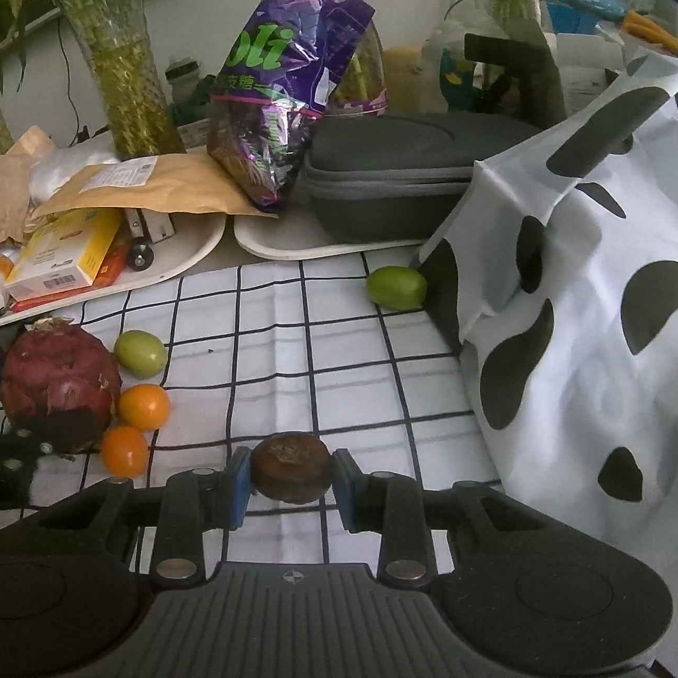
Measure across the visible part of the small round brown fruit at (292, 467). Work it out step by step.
True span ≈ 2.6 cm
Endpoints: (292, 432), (292, 504)
Apparent span = 504 − 432 = 72 px
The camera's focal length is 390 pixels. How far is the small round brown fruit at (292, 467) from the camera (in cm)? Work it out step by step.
Distance = focal length × true span / apparent span = 390 × 2.6 / 72 = 14.1 cm
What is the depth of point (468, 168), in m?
0.21
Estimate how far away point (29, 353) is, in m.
0.18
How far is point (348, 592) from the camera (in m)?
0.05
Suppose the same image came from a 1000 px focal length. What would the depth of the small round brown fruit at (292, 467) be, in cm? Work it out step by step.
Distance = focal length × true span / apparent span = 1000 × 2.6 / 72 = 36.1 cm
